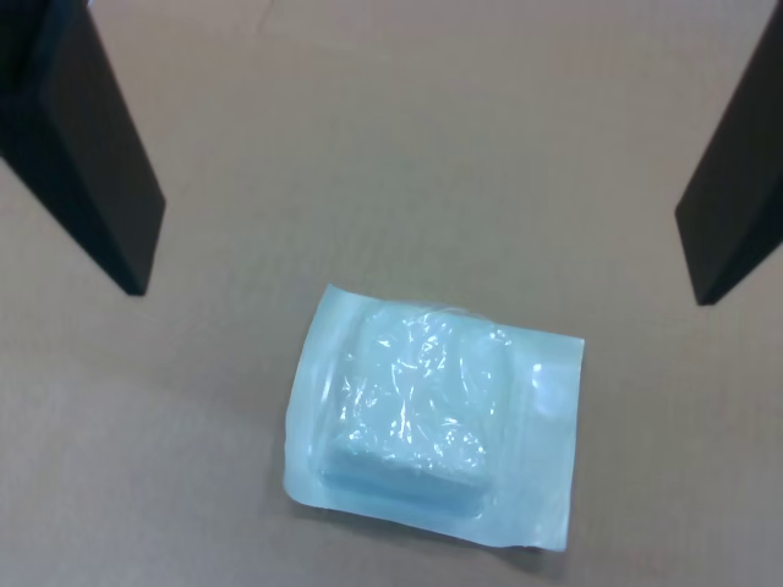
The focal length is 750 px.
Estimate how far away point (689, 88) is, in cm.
31.5
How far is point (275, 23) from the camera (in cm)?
31.6
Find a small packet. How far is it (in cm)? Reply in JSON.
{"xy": [431, 421], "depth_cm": 20.8}
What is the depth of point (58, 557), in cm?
20.9
